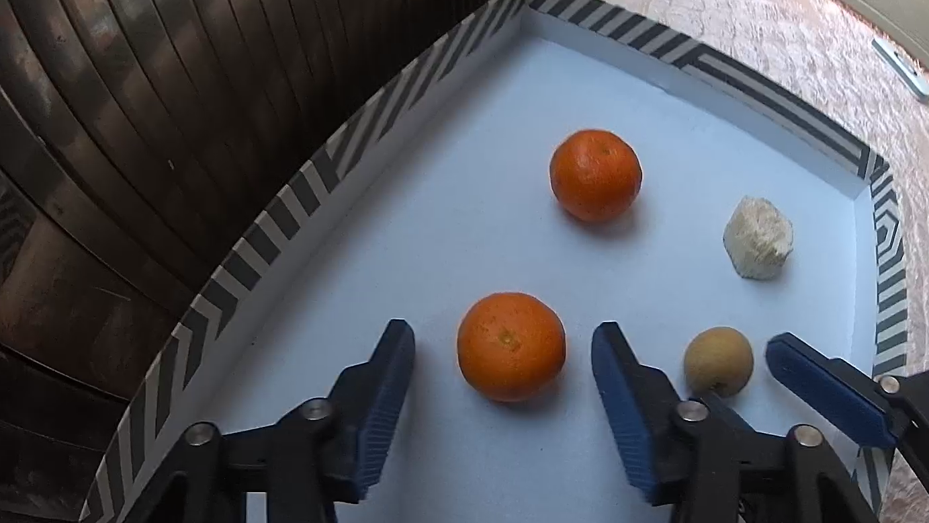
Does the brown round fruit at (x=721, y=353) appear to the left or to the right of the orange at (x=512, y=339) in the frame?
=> right
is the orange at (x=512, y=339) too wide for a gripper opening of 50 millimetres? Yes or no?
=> no
